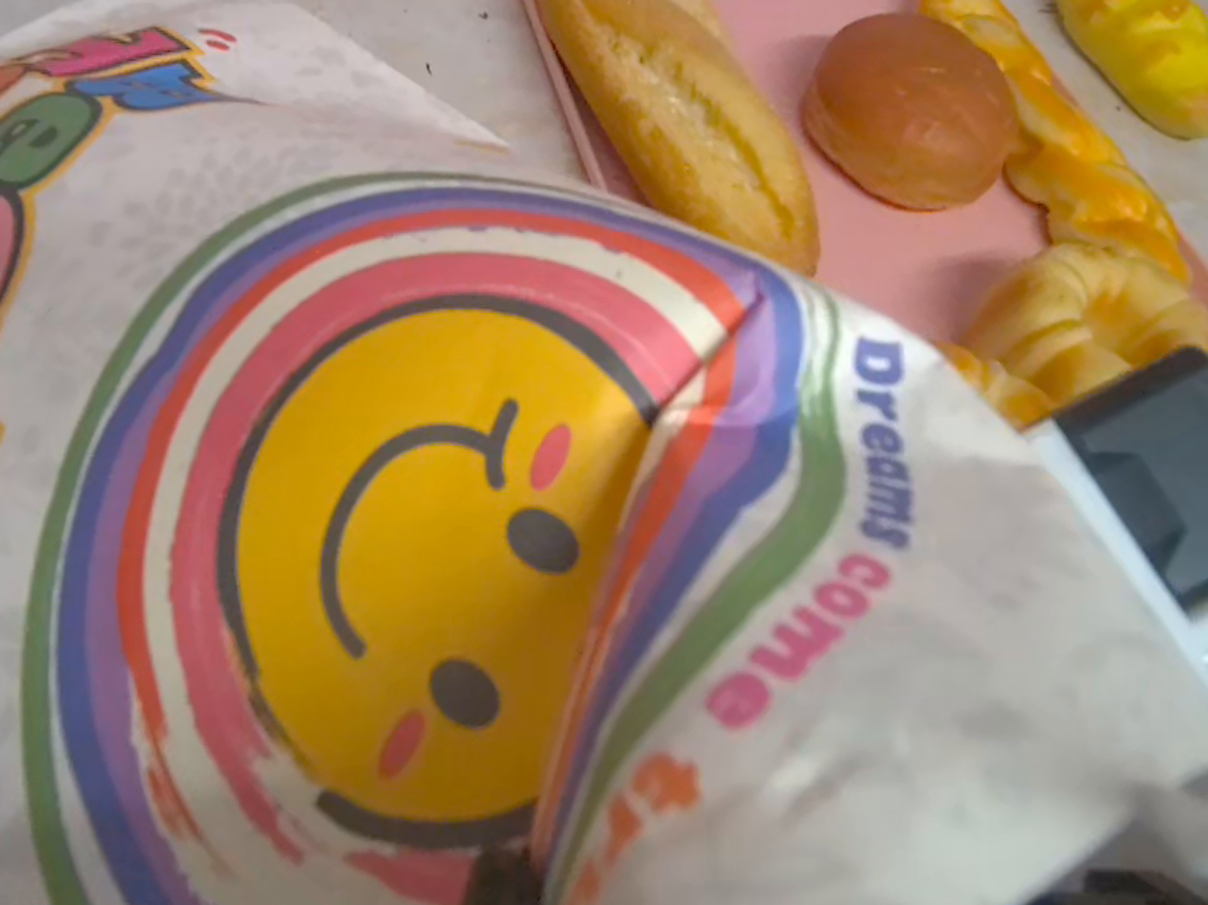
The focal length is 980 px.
If the picture were rotated 90 degrees clockwise, would the round brown bun appear below or above the yellow loaf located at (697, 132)?
Answer:
below
If the round brown bun and the yellow loaf traded places, would the yellow loaf then be on the right or left of the round brown bun in the photo?
Answer:
right
